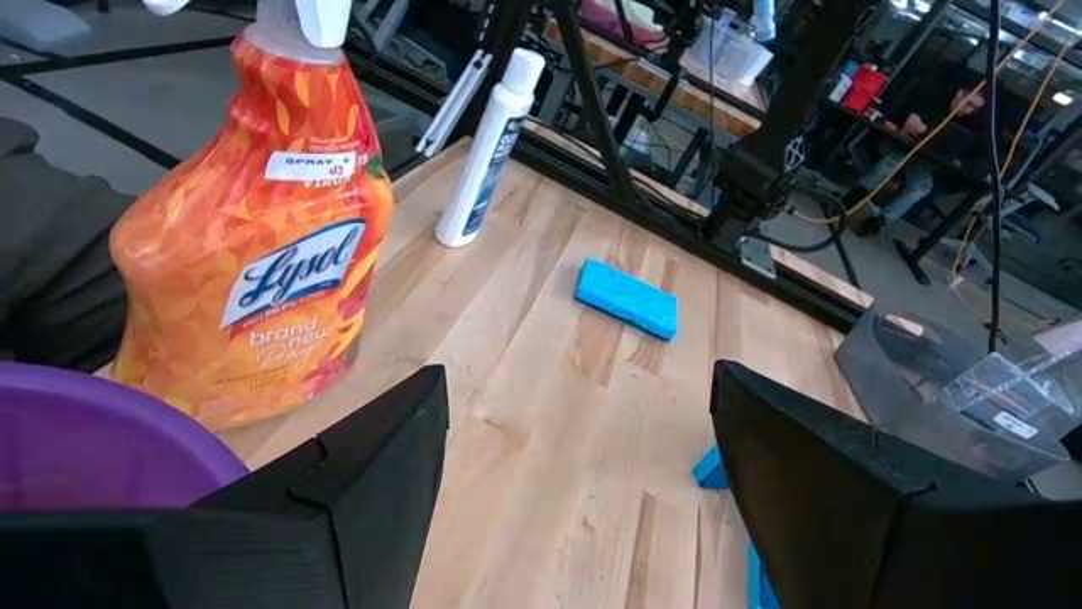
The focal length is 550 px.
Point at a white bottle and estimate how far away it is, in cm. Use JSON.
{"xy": [513, 92], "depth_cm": 44.2}
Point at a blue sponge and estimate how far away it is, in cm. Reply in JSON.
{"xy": [611, 290], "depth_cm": 53.9}
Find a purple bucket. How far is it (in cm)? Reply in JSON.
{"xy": [103, 449], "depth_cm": 15.5}
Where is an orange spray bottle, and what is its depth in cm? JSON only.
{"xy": [245, 242], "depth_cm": 22.9}
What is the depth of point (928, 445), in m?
0.544
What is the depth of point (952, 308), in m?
3.560
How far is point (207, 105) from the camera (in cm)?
213.6
